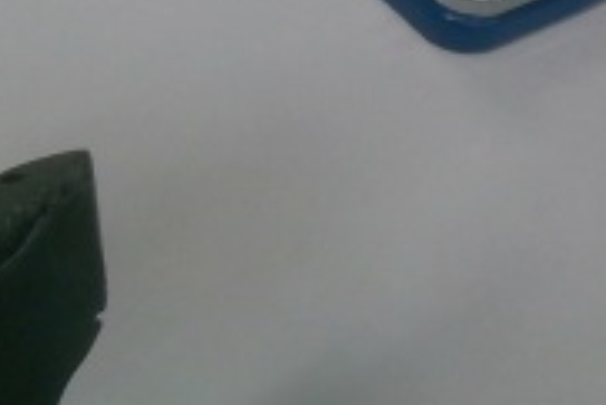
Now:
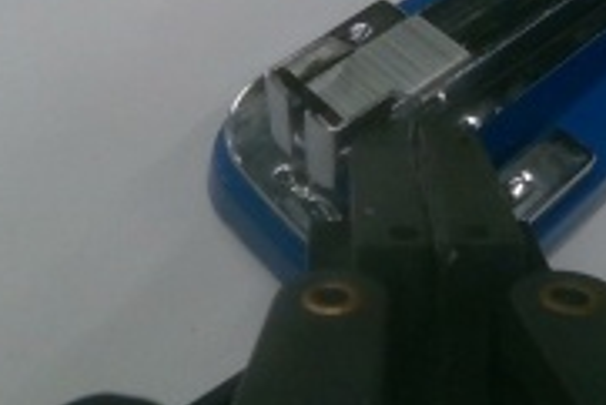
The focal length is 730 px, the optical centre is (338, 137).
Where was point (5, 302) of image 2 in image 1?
out of view
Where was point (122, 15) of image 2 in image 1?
out of view
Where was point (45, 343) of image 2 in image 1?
[268, 16]
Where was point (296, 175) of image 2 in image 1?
out of view
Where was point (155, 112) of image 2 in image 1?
out of view
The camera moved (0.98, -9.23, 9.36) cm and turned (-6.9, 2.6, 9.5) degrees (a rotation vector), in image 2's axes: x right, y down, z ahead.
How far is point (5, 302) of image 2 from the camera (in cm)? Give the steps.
Match in image 1: out of view, so can't triangulate
Depth ≈ 12.5 cm
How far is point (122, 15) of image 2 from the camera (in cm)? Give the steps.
Match in image 1: out of view, so can't triangulate
Depth ≈ 16.7 cm
